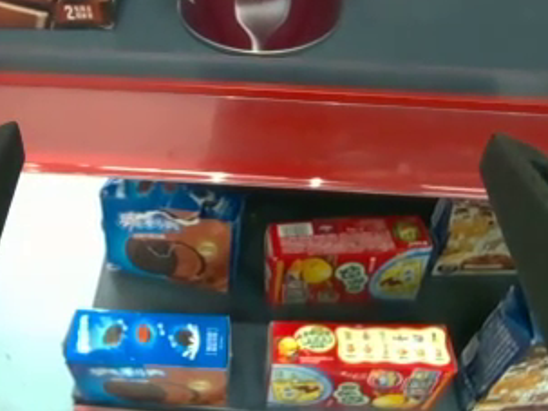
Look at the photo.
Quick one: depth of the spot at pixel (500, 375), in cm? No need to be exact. 49 cm.
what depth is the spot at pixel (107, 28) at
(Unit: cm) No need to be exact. 22 cm.
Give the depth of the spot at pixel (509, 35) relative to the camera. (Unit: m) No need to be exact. 0.23 m.
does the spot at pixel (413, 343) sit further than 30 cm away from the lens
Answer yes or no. Yes.
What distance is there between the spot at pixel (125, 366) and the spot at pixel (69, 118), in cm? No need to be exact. 31 cm.
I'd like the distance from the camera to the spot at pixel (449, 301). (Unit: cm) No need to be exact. 63 cm.
